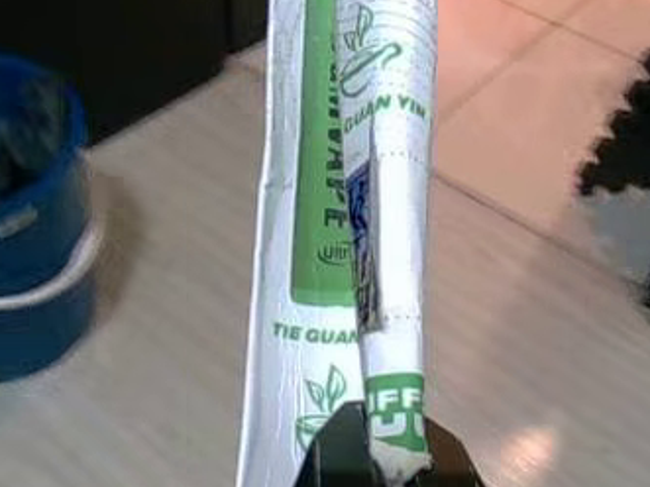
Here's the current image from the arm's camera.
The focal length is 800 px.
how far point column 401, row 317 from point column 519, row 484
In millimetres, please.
844 millimetres.
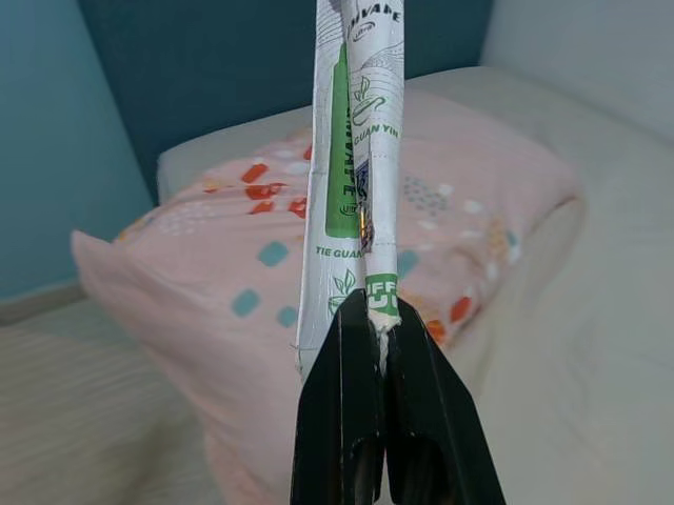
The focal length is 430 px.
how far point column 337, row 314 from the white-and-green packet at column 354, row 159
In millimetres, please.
55 millimetres.
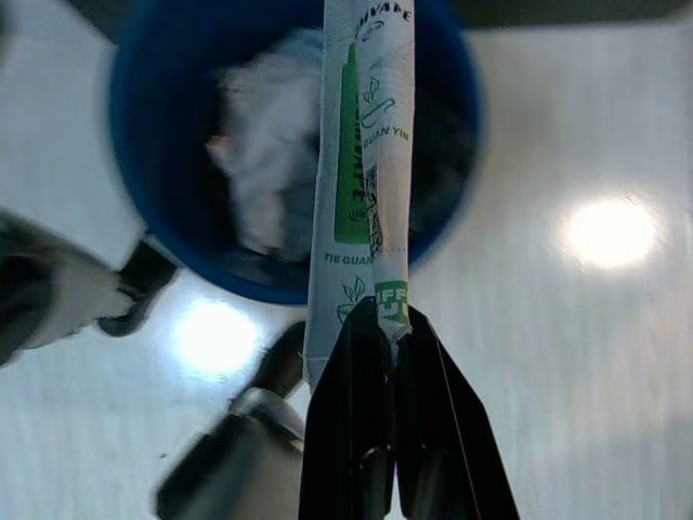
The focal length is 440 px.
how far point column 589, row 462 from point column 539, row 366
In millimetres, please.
161 millimetres.
